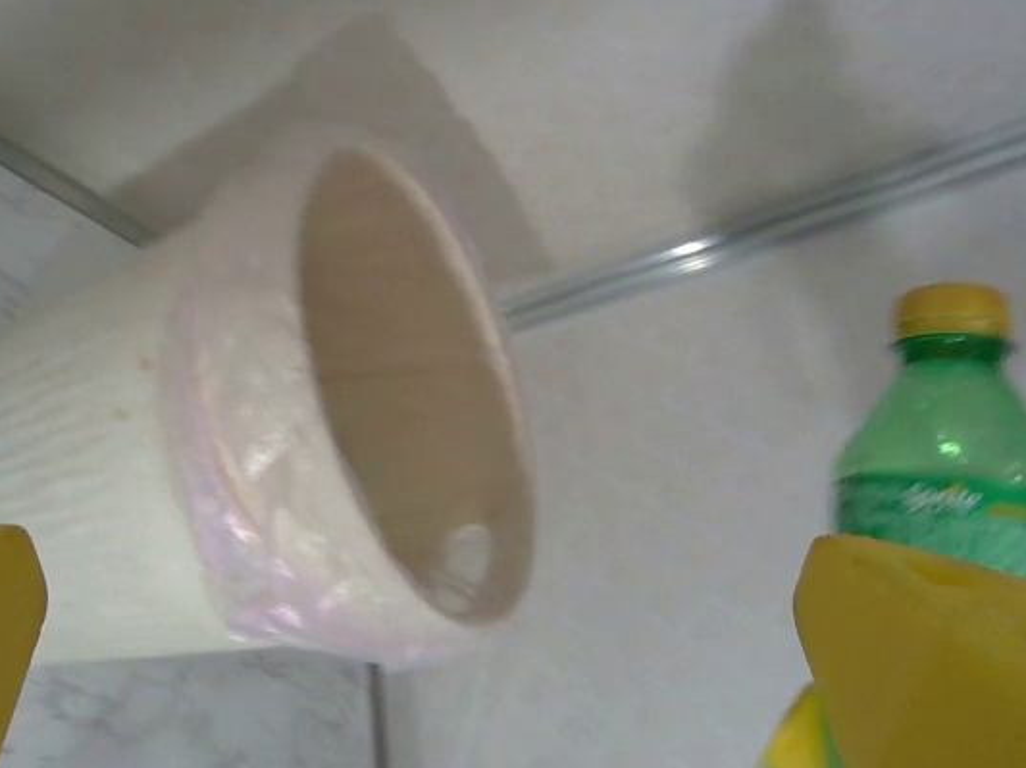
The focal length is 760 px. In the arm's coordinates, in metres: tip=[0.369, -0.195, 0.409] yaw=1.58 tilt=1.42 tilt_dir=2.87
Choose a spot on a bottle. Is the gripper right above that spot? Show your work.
Bottle: pixel (934, 478)
Where the gripper would land: left of the image
Gap right in the image ≈ 0.145 m
Gap up in the image ≈ 0.069 m
Image right, in the arm's axes = (cos(yaw), sin(yaw)) = (cos(1.58), sin(1.58)) = (-0.009, 1.000)
Image up, in the arm's axes = (-sin(yaw), cos(yaw)) = (-1.000, -0.009)
Move = gap right · image right + gap up · image up = 0.145 · (-0.009, 1.000) + 0.069 · (-1.000, -0.009) = (-0.070, 0.144) m
Target = tip + move = (0.369, -0.195) + (-0.070, 0.144) = (0.299, -0.051) m
Length of the move = √((-0.070)² + 0.144²) = 0.160 m
Lined up (within 0.02 m)? 0.160 ≥ 0.02, so no
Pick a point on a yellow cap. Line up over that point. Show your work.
Yellow cap: pixel (938, 308)
Where the gripper would land: left of the image
Gap right in the image ≈ 0.141 m
Gap up in the image ≈ 0.121 m
Image right, in the arm's axes = (cos(yaw), sin(yaw)) = (cos(1.58), sin(1.58)) = (-0.009, 1.000)
Image up, in the arm's axes = (-sin(yaw), cos(yaw)) = (-1.000, -0.009)
Move = gap right · image right + gap up · image up = 0.141 · (-0.009, 1.000) + 0.121 · (-1.000, -0.009) = (-0.122, 0.140) m
Target = tip + move = (0.369, -0.195) + (-0.122, 0.140) = (0.247, -0.055) m
Length of the move = √((-0.122)² + 0.140²) = 0.186 m
Lined up already (within 0.02 m)? 0.186 ≥ 0.02, so no
